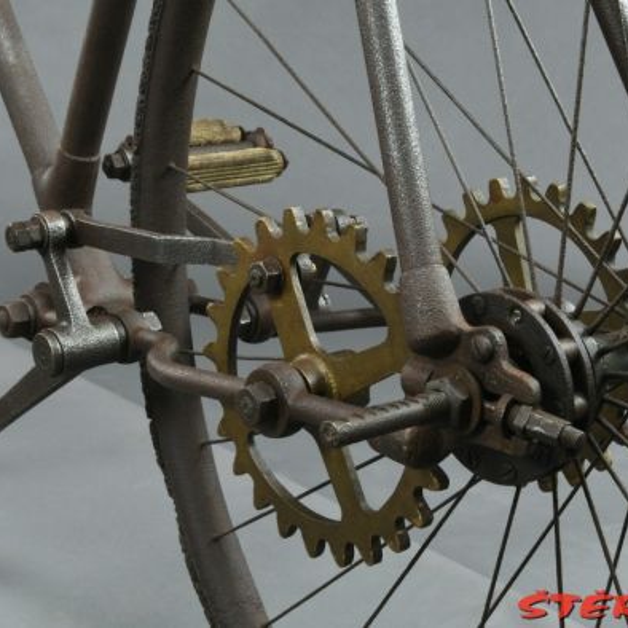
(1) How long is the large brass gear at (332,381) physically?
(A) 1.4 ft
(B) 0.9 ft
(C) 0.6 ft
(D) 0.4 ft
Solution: (C)
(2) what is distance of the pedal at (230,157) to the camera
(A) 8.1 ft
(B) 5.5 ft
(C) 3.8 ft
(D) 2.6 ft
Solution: (B)
